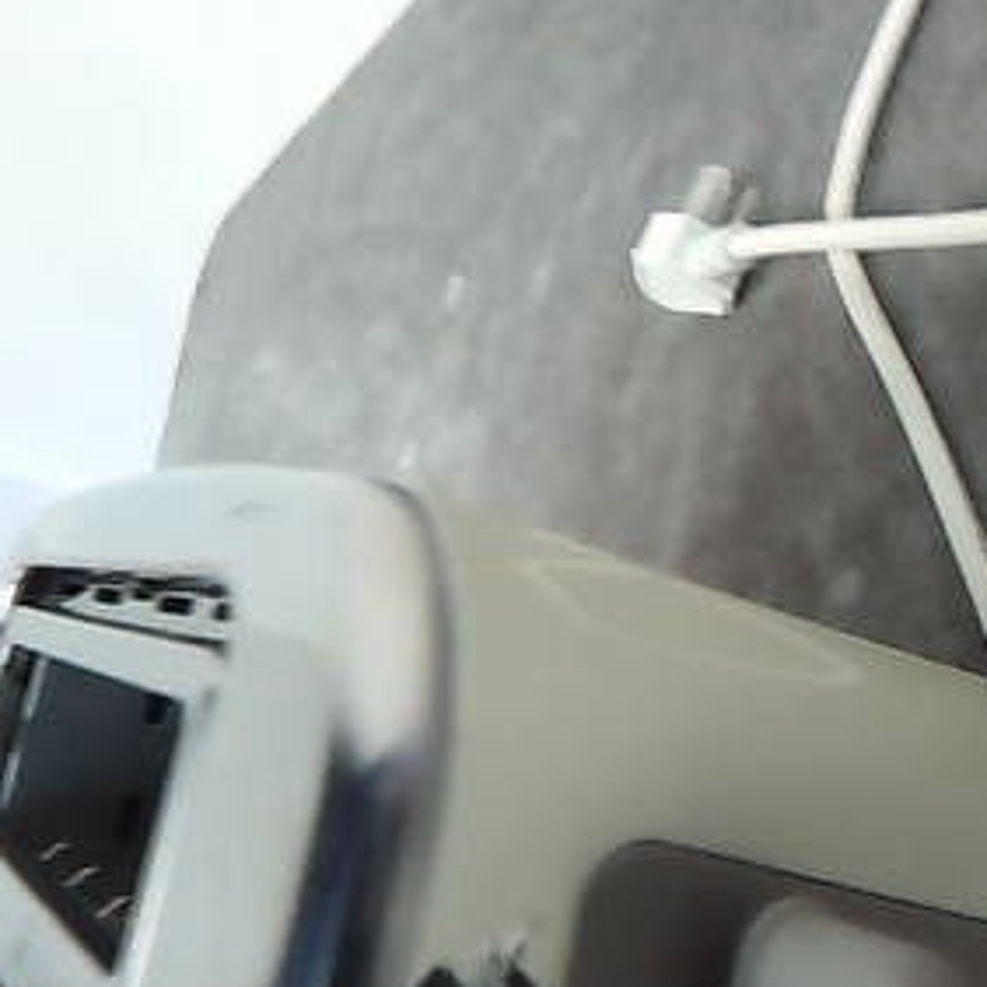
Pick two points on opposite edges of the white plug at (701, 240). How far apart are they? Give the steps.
Physical size ~ 4.1 cm
Edges: (669, 305), (733, 177)
Size in pixels = sqrt((733 - 669)**2 + (305 - 177)**2) = 143 px
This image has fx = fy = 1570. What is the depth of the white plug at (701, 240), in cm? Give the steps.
Distance = focal length * physical size / size in pixels = 1570 * 4.1 / 143 = 45.0 cm
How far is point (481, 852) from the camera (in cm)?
16.3
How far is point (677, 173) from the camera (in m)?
0.527
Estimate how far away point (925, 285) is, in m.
0.397
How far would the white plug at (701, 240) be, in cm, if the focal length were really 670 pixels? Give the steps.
Distance = focal length * physical size / size in pixels = 670 * 4.1 / 143 = 19.2 cm
